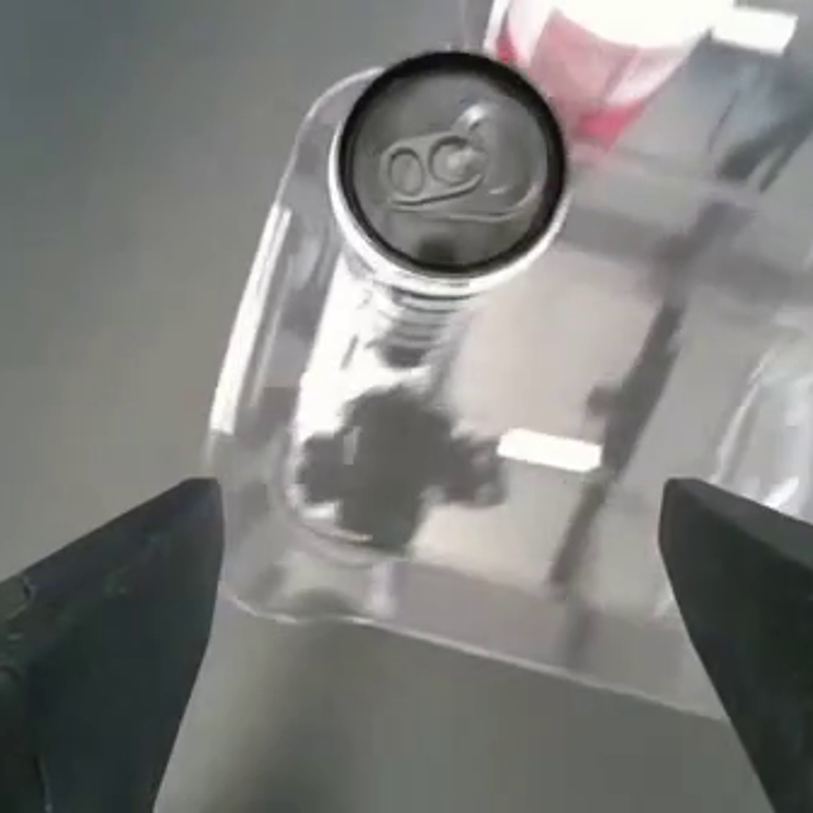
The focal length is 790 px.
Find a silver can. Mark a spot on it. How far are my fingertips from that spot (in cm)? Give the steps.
Where the fingertips would meet: pixel (452, 522), depth: about 11.0 cm
Silver can: pixel (451, 146), depth: about 18.0 cm
Forward = object depth - fingertip depth = 18.0 - 11.0 = 7.0 cm
Right of the fingertips: about 0.6 cm
Down from the fingertips: about -7.4 cm
Distance = sqrt(forward^2 + right^2 + down^2) = sqrt(7.0^2 + 0.6^2 + (-7.4)^2) = 10.2 cm
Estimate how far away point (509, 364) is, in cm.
34.4
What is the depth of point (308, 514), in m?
0.342
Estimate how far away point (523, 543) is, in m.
0.339
